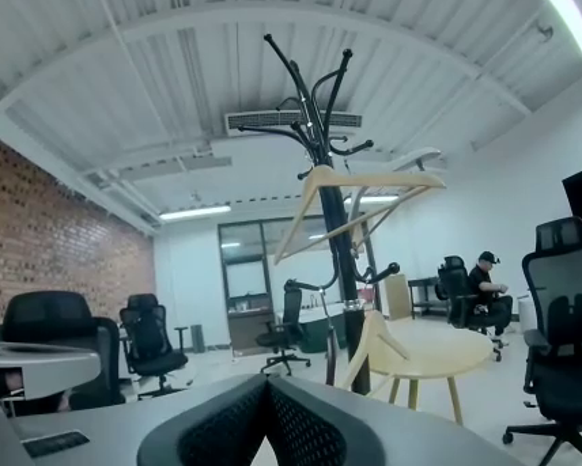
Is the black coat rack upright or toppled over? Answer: Upright
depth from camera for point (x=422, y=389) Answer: ~1.62 meters
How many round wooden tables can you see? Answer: One
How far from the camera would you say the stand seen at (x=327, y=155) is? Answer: ~0.56 meters
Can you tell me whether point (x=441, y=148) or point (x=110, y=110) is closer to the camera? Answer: point (x=110, y=110)
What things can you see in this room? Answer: There is a black coat rack with wooden hangers, a round table, several black office chairs, a person in a cap, a brick wall and ceiling lights.
